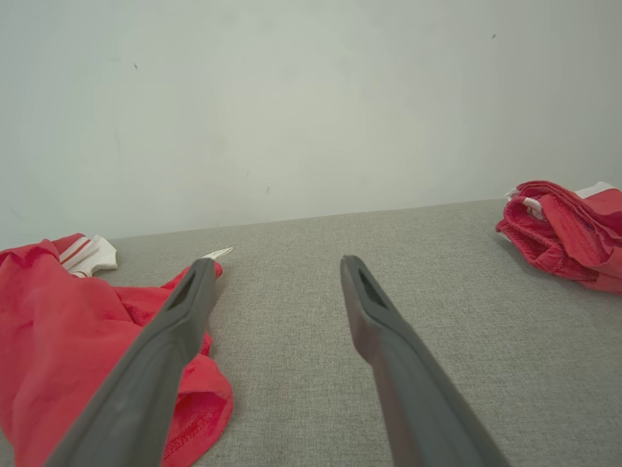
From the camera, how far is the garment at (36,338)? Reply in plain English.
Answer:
Close to 8.6 inches.
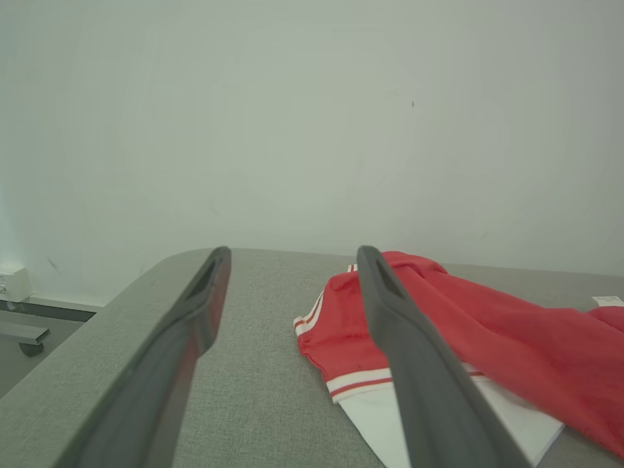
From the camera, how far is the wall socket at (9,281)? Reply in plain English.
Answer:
Close to 29.3 inches.
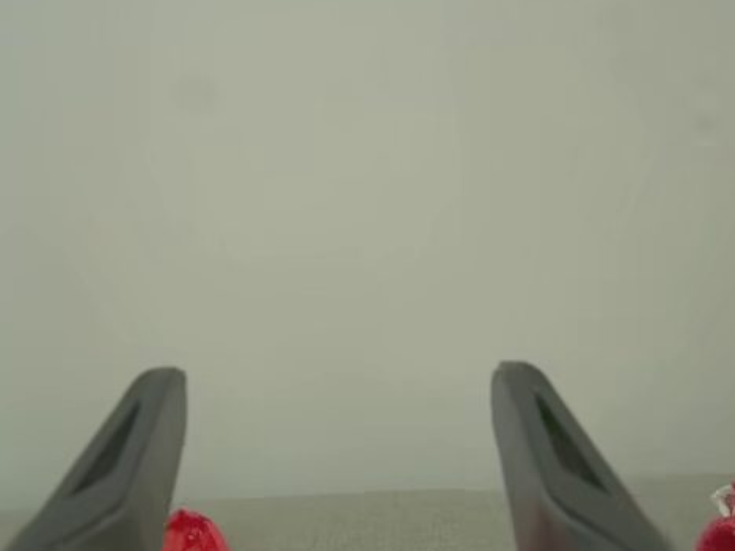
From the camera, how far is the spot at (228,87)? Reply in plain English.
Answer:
Close to 22.6 inches.
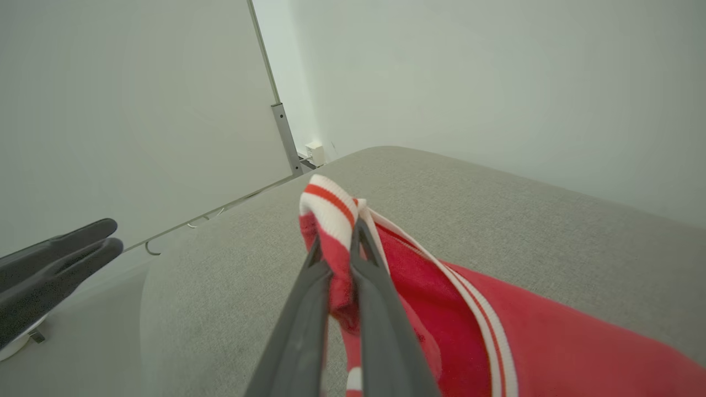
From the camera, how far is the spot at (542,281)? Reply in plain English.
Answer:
Close to 7.9 inches.
